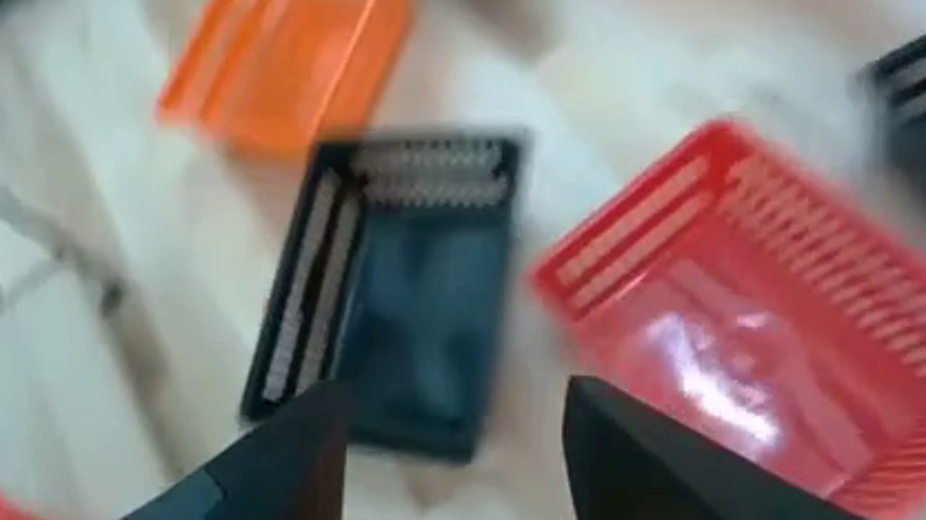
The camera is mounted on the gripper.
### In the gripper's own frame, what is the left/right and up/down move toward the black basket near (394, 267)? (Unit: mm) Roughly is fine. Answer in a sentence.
In the gripper frame, pointing the fingers straight at the black basket near (394, 267) calls for a shift of 11 millimetres to the left and 75 millimetres down.

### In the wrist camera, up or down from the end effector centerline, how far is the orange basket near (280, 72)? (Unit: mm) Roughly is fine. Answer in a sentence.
Relative to where the jaws point in the wrist view, the orange basket near (280, 72) is 19 millimetres up.

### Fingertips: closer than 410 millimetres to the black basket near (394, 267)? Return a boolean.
True

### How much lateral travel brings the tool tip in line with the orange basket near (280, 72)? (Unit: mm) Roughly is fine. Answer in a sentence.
The sideways correction needed to align the end effector with the orange basket near (280, 72) is 86 millimetres to the left.

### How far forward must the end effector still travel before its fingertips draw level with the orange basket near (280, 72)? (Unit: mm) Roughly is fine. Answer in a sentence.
The fingertips would draw level with the orange basket near (280, 72) after a forward move of 404 millimetres.

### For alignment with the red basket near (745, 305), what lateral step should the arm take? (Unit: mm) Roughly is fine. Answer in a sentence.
Lining my fingers up with the red basket near (745, 305) takes a sideways move of 149 millimetres to the right.

